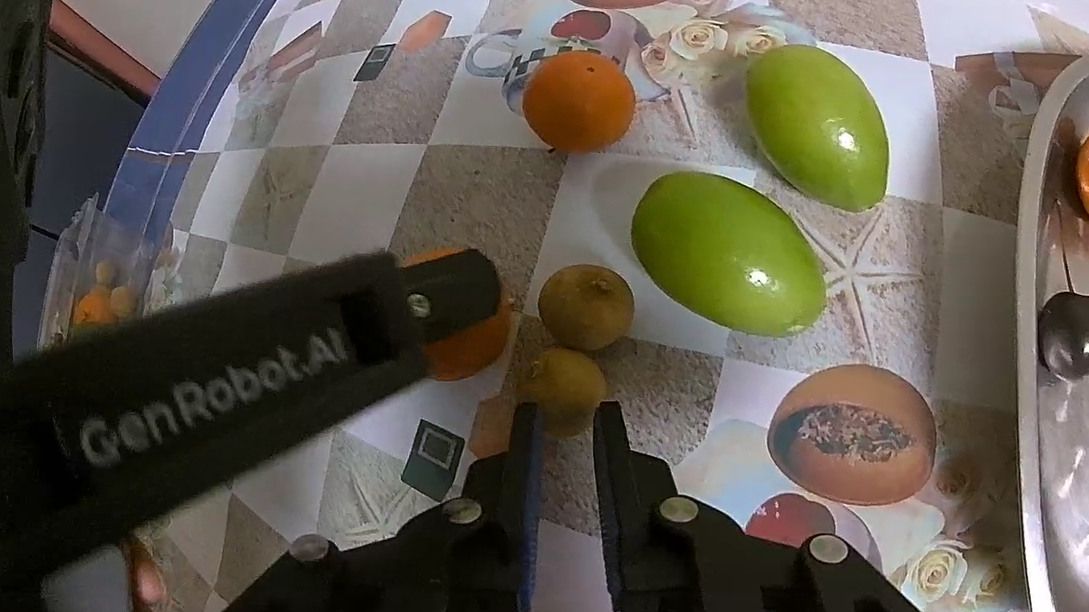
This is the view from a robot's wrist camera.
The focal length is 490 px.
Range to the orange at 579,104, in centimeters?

14.7 cm.

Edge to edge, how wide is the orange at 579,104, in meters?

It measures about 0.037 m.

